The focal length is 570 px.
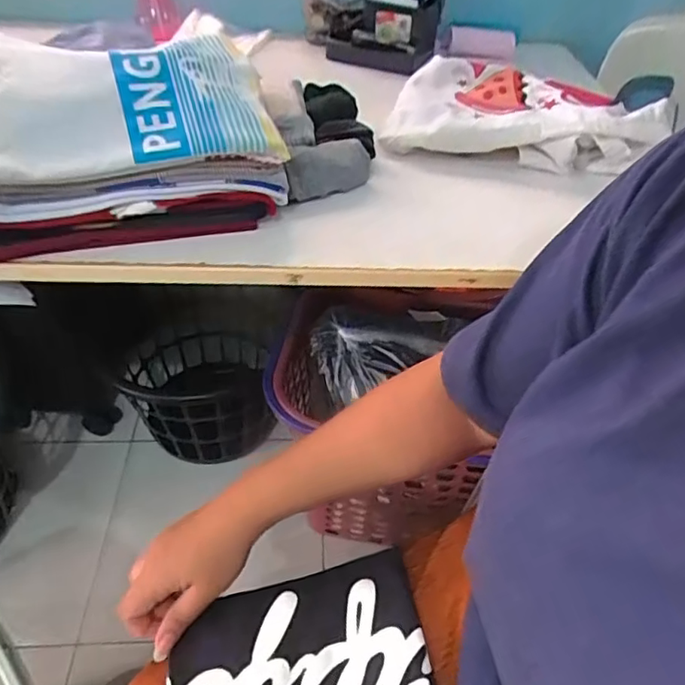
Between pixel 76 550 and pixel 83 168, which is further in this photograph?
pixel 76 550

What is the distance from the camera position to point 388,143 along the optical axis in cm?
66.4

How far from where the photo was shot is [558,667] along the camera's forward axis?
25.1 cm

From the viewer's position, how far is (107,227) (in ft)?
1.676

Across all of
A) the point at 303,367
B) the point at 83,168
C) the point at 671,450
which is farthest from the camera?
the point at 303,367

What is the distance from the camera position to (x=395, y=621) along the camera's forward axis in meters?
0.421

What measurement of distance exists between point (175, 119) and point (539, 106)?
42.8 centimetres

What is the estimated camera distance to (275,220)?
1.841 feet

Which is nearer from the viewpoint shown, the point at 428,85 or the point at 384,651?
the point at 384,651

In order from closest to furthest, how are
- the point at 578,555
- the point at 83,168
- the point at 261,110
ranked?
1. the point at 578,555
2. the point at 83,168
3. the point at 261,110

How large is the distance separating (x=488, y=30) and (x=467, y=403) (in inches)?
30.41

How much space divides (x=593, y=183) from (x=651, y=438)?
532 mm

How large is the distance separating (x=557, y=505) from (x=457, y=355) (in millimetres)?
169

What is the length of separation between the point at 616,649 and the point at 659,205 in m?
0.188

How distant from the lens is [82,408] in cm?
113.1

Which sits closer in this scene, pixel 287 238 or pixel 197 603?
pixel 197 603

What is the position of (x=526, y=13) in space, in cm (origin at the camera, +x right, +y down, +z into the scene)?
(30.6, -54.6, 94.8)

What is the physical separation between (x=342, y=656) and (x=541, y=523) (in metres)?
0.226

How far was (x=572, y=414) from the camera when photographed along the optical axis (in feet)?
0.895

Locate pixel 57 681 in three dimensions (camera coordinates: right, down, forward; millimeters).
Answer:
(-429, 511, 856)

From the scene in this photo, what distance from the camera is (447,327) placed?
858 millimetres

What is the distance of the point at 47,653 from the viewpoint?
2.899 ft

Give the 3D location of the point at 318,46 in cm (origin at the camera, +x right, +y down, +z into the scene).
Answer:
(-3.8, -48.1, 93.0)
